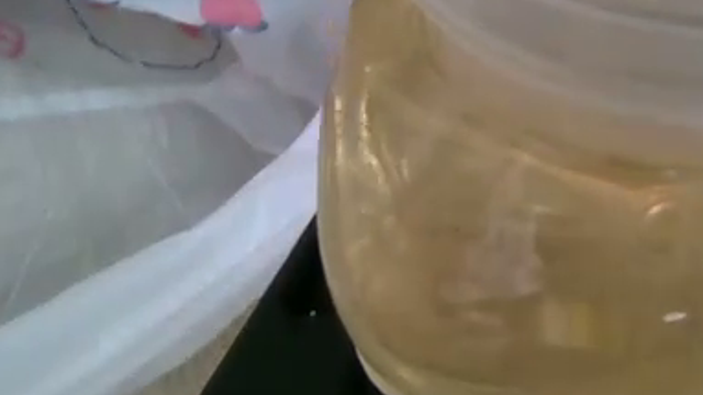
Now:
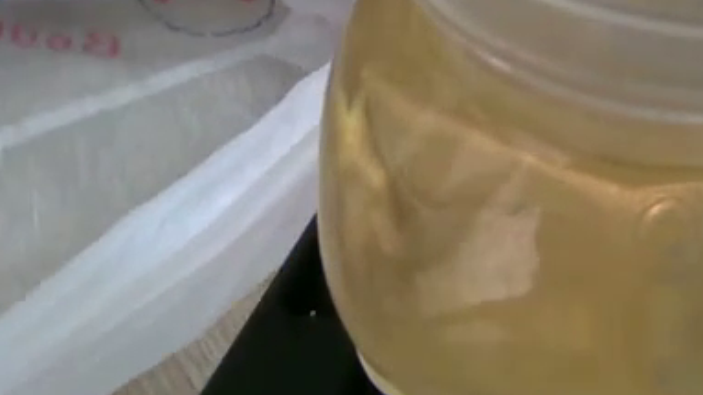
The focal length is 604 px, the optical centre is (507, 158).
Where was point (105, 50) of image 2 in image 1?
[5, 48]
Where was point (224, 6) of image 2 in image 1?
[166, 37]
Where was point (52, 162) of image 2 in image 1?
out of view
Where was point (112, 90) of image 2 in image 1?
out of view
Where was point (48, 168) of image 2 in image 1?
out of view
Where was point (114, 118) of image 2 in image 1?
out of view
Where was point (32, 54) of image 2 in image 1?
out of view
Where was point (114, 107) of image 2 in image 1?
out of view
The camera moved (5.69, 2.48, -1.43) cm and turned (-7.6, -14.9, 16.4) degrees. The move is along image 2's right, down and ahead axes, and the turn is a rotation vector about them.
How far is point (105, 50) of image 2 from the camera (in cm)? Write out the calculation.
Match in image 1: (5, 48)
Lens distortion: small
With the camera's turn undone = (5, 48) rotated by (7.6, 14.9, -16.4) degrees = (202, 95)
Shift in x = 202 - 105 = 97 px
Pixels from centre = 202 - 507 = -305 px
Depth = (focal length × move right - pixels from centre × move ahead) / shift = (604 × 5.69 - (-305) × (-1.43)) / 97 = (3436.76 - 436.15) / 97 = 3000.61 / 97 = 30.9 cm
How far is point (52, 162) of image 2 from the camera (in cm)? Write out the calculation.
Match in image 1: out of view, so can't triangulate
Depth ≈ 27.4 cm
